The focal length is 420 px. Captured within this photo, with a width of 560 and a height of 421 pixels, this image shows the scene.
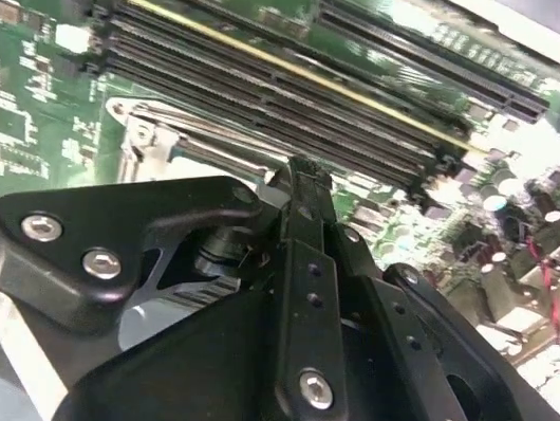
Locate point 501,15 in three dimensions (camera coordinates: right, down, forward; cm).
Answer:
(4.0, -3.6, 7.6)

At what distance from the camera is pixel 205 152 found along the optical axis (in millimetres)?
176

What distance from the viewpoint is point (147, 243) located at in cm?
8.4

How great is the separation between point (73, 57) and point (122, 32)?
0.020 metres

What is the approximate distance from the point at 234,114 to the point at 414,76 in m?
0.070

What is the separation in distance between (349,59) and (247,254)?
0.084 metres

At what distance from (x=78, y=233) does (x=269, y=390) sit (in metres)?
0.042

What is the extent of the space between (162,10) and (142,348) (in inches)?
3.65

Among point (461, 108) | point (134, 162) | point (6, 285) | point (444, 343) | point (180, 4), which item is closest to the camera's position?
point (6, 285)

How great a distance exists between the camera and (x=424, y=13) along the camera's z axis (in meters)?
0.140

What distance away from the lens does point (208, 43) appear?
14.9cm

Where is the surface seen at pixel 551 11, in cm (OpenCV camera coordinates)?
(4.9, -3.6, 7.5)

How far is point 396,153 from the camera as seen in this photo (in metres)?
0.170

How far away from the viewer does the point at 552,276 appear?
190 millimetres

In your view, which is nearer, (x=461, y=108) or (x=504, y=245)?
(x=461, y=108)

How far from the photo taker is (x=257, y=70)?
0.154 meters

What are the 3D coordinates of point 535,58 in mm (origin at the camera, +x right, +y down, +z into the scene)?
(48, -29, 79)

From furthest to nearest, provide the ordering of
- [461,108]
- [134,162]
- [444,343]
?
[134,162], [461,108], [444,343]

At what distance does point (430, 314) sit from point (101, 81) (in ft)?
0.481

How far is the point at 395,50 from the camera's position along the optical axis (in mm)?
139

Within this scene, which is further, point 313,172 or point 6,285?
point 313,172

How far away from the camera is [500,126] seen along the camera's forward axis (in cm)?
16.2

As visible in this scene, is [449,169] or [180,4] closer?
[180,4]
